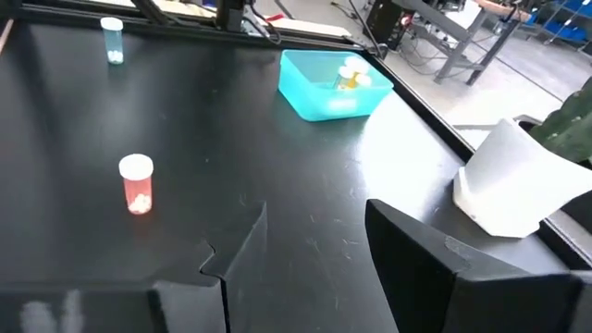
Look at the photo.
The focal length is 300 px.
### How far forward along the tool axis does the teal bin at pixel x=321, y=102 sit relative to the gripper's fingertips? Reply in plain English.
Depth-wise, along the approach, the teal bin at pixel x=321, y=102 lies in front of the fingers by 0.384 metres.

